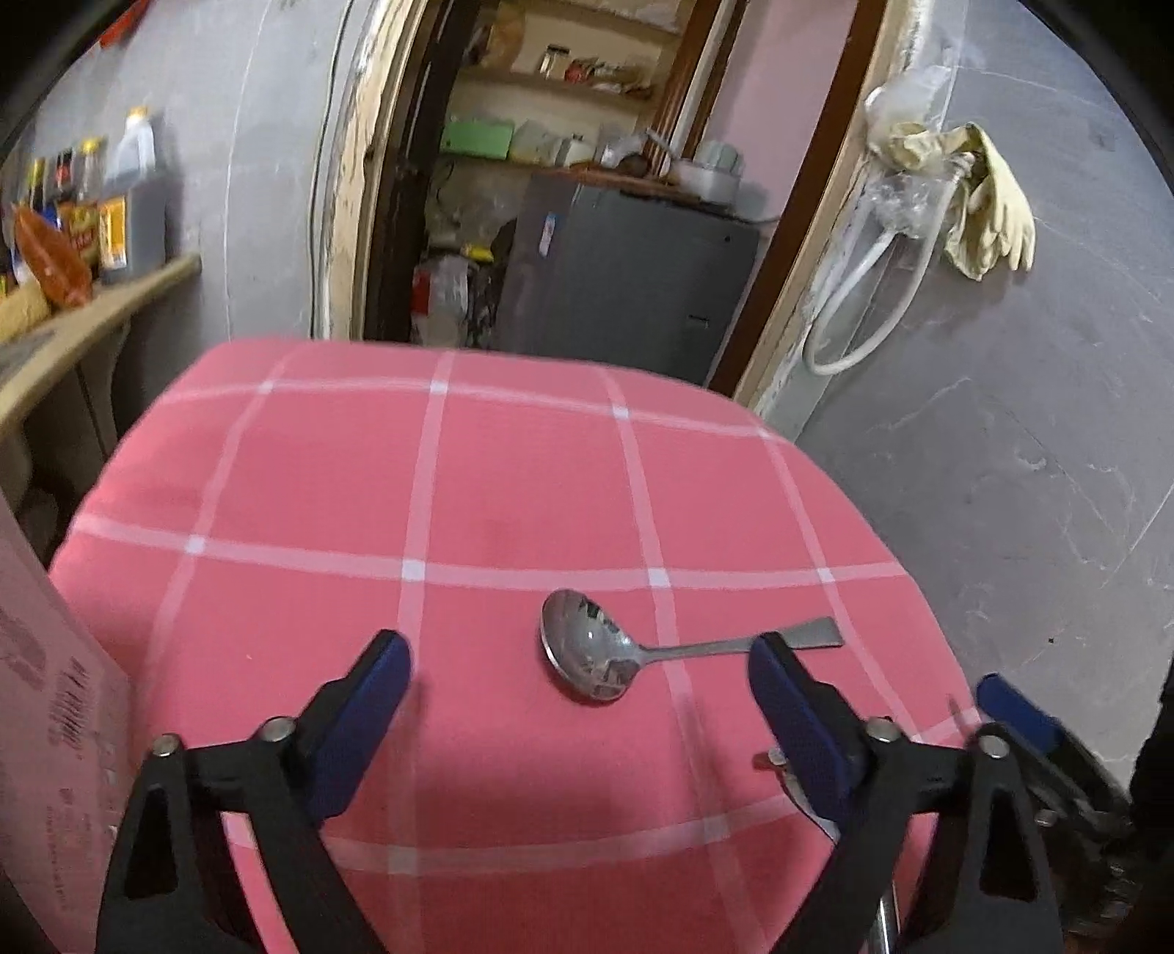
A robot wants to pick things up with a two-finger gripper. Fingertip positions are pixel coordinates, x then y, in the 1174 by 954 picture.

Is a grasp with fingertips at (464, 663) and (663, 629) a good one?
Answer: No

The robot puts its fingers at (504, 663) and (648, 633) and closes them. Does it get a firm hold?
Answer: No

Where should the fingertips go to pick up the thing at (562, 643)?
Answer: [[557, 713], [596, 591]]

